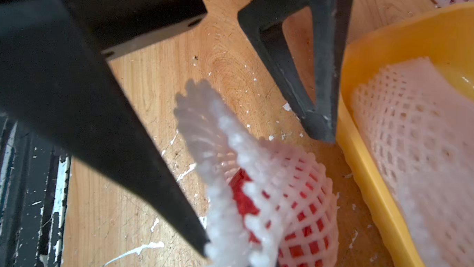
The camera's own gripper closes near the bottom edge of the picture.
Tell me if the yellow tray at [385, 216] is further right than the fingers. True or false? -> True
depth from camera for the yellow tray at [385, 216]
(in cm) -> 13.2 centimeters
